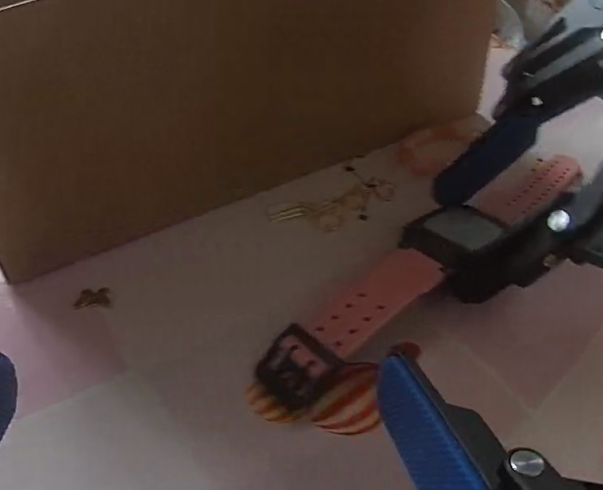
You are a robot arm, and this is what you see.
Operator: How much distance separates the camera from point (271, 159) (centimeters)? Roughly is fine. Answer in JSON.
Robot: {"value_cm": 23}
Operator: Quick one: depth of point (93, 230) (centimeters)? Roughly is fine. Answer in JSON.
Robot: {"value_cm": 19}
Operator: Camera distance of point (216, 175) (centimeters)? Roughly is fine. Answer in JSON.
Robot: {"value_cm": 22}
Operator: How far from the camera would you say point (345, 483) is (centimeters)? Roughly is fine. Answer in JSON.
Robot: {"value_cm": 14}
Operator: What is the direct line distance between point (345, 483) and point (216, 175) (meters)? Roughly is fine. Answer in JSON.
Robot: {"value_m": 0.14}
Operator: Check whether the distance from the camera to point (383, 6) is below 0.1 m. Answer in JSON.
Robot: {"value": false}
